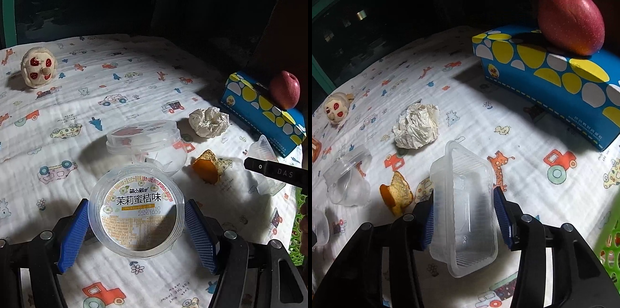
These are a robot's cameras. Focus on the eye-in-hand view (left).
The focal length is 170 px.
- camera to the patterned cloth at (x=70, y=108) distance pls
- about 25.9 cm
- Distance of the round jelly cup at (x=136, y=211) from the lens?
- about 11.2 cm
- In terms of distance from the camera, does point (x=96, y=205) exceed point (x=73, y=160)? Return a boolean.
- false
